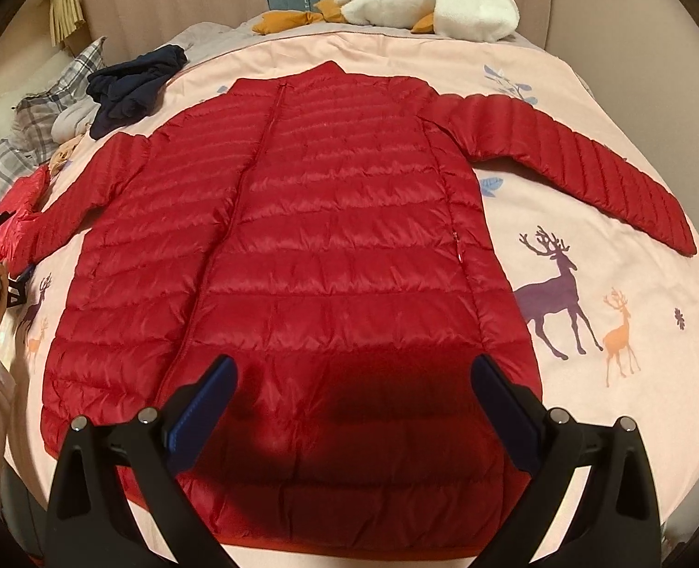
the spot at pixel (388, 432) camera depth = 11 cm
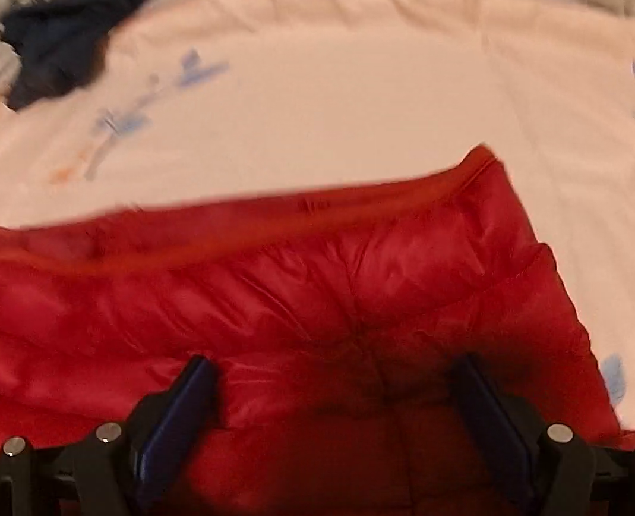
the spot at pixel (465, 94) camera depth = 26 cm
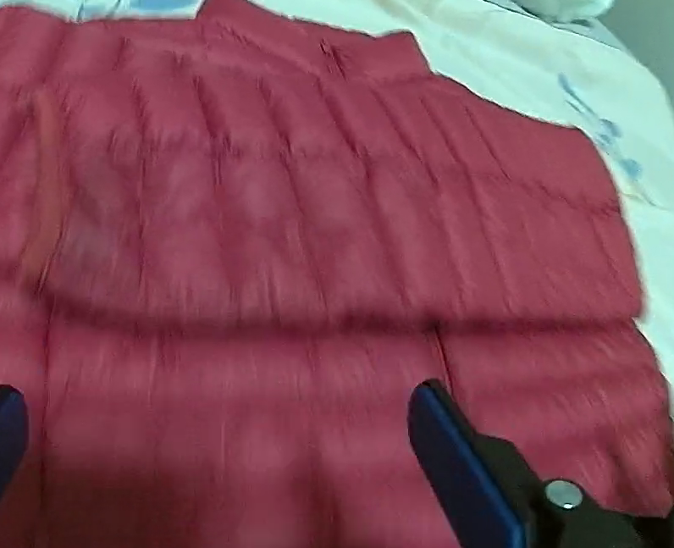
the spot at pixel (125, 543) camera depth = 14 cm
